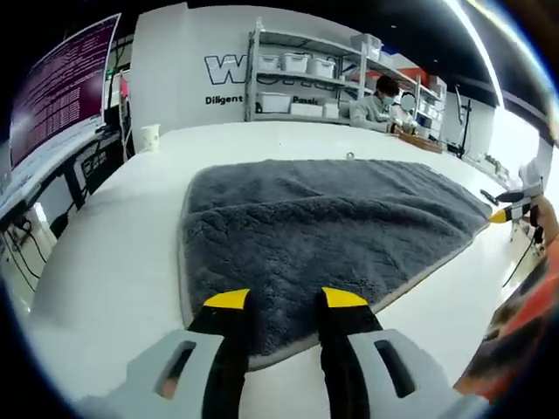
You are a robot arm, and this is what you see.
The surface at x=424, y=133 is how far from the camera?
roughly 301 centimeters
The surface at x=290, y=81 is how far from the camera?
roughly 231 centimeters
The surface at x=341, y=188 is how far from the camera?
roughly 27 centimeters
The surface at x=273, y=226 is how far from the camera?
roughly 18 centimeters
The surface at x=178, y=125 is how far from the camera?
roughly 209 centimeters
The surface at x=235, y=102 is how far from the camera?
roughly 225 centimeters
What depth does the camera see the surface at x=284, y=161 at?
roughly 35 centimeters
